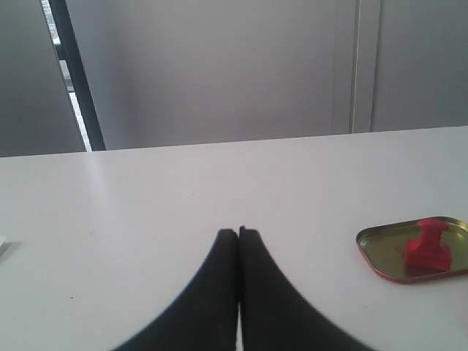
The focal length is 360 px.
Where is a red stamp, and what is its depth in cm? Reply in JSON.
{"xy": [428, 246], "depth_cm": 36.7}
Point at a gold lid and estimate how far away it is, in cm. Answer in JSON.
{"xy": [380, 252], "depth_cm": 39.8}
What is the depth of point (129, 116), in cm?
92.5
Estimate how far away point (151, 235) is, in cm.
46.8
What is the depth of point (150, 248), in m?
0.442
